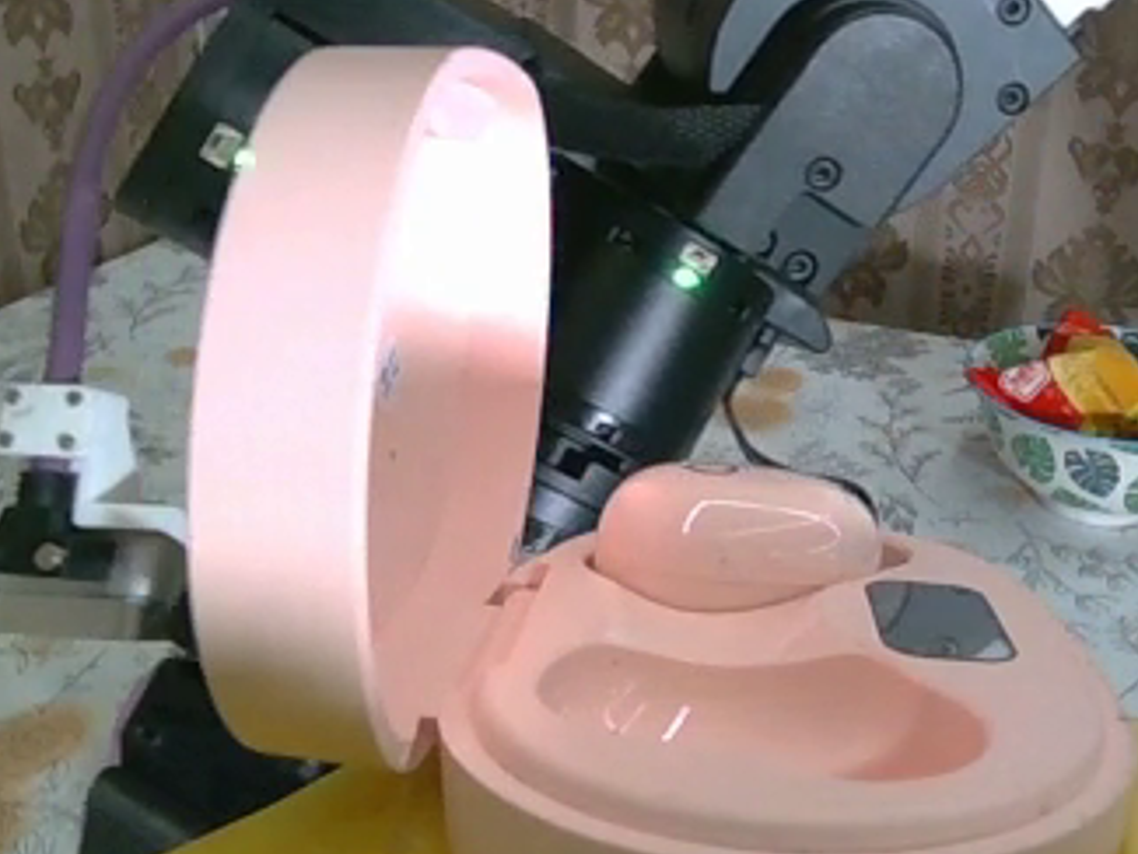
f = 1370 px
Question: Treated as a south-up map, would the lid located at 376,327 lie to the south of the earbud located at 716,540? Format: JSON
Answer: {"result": "yes"}

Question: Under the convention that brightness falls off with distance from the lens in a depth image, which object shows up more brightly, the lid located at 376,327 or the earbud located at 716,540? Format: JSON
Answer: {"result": "the lid"}

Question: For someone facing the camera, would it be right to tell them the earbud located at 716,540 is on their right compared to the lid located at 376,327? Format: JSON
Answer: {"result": "no"}

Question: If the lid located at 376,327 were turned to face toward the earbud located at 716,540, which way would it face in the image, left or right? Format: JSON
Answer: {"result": "right"}

